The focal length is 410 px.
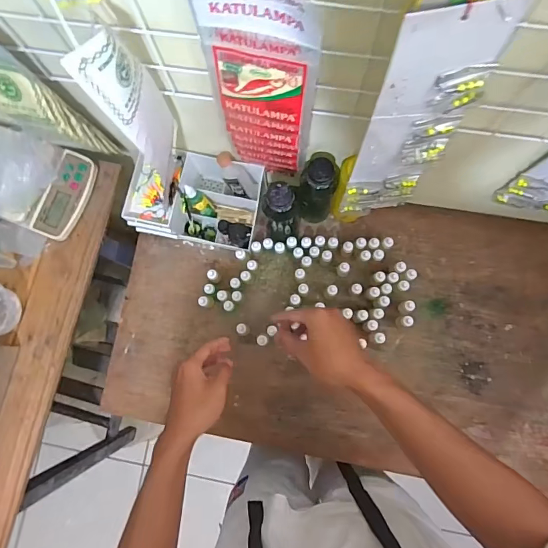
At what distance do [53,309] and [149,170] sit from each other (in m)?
0.297

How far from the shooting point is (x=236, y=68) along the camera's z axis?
1.417ft

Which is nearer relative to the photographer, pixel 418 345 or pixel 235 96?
pixel 235 96

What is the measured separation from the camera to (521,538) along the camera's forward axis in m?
0.382

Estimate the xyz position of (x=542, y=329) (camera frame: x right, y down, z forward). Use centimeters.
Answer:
(49.1, 10.2, 76.0)

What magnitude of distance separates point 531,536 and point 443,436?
0.349 ft

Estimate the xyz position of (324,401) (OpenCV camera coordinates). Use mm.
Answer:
(92, 238, 761)

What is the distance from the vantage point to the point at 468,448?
1.414 ft

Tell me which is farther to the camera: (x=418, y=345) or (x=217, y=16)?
(x=418, y=345)

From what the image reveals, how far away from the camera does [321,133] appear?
2.084 ft

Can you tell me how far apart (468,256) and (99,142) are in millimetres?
699

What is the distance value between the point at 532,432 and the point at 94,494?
177.7cm

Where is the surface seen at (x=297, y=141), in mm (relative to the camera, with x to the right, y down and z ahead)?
(31, -180, 558)

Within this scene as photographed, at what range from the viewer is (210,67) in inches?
17.32

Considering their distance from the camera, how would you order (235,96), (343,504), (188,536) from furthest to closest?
1. (188,536)
2. (343,504)
3. (235,96)

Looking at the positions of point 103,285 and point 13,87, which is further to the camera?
point 103,285

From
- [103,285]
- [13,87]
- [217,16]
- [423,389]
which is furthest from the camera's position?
[103,285]

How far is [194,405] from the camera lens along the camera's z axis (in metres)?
0.525

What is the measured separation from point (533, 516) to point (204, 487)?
826 mm

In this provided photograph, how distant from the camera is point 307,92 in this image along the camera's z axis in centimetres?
44.7

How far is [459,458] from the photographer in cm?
42.5

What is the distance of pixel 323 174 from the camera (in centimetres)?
62.4

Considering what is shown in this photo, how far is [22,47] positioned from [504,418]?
91.7 cm
